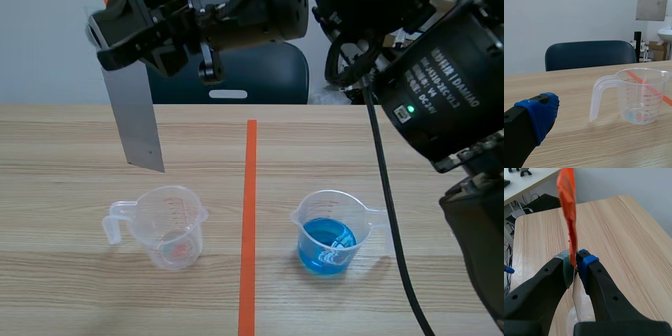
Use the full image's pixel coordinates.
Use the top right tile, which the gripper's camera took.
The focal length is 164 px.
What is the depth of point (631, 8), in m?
1.738
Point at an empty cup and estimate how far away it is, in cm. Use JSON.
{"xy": [641, 95], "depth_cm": 26.4}
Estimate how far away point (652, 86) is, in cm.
25.4
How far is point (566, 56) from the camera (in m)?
0.748
